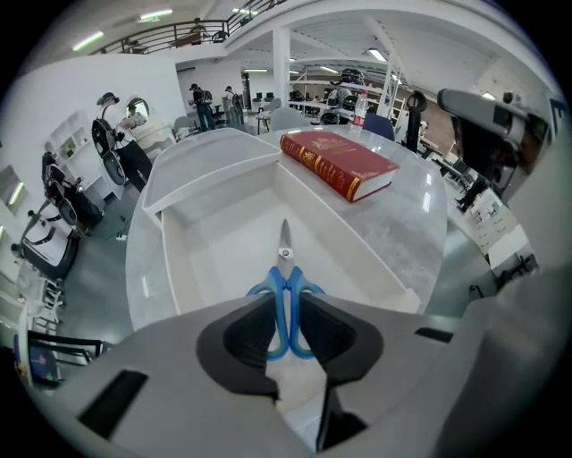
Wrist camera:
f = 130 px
### Let me know the depth of the point at (232, 171). Reply in plain English.
I'd estimate 15.4 cm.

### Distance from camera to the point at (272, 140): does it exceed 23 cm?
yes

### Give me the depth of the point at (267, 110). Reply in plain English.
Somewhere near 218.6 cm.

### The point at (225, 116) vs the point at (288, 126): is the first one nearer the camera?
no

### How far does the camera sit from the point at (295, 190)? Reply in plain English.
Approximately 17.5 cm.

### What distance separates the point at (357, 202) from the camera? Reply in plain English.
23.9 cm.

### What's the 3D distance the point at (357, 202) to the point at (288, 126)? Reply in plain English.
It comes to 93.3 cm.

